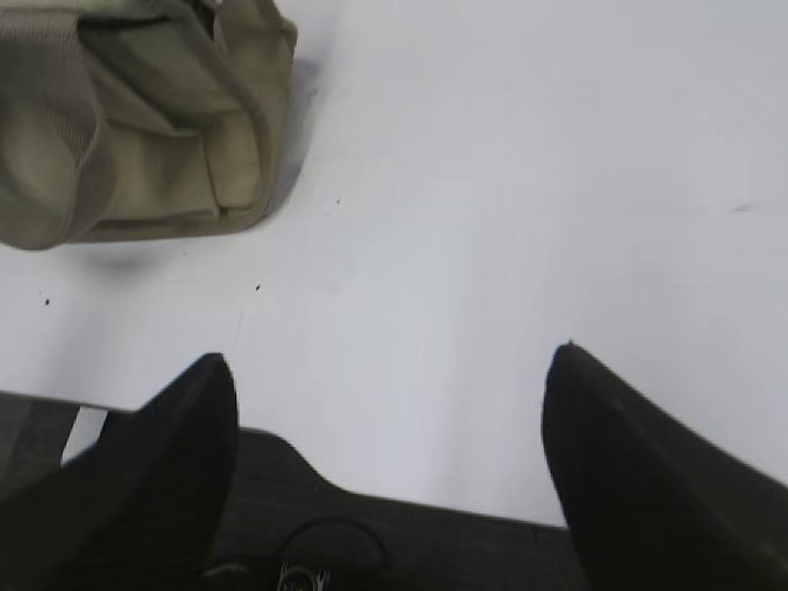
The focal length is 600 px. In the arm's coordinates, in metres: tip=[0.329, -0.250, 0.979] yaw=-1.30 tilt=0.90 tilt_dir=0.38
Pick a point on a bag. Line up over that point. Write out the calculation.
Bag: at (137, 111)
Spot straight below the gripper: (436, 506)
Gap right in the picture: about -0.150 m
Gap up in the picture: about 0.195 m
Picture right, in the arm's axes = (cos(yaw), sin(yaw)) = (cos(-1.30), sin(-1.30)) = (0.267, -0.964)
Picture up, in the arm's axes = (-sin(yaw), cos(yaw)) = (0.964, 0.267)
Move = gap right * picture right + gap up * picture up = -0.150 * (0.267, -0.964) + 0.195 * (0.964, 0.267) = (0.148, 0.197) m
Target = tip + move = (0.329, -0.250) + (0.148, 0.197) = (0.477, -0.053) m
Distance to move = sqrt(0.148^2 + 0.197^2) = 0.246 m
Lined up before the move (within 0.02 m)? 0.246 >= 0.02, so no
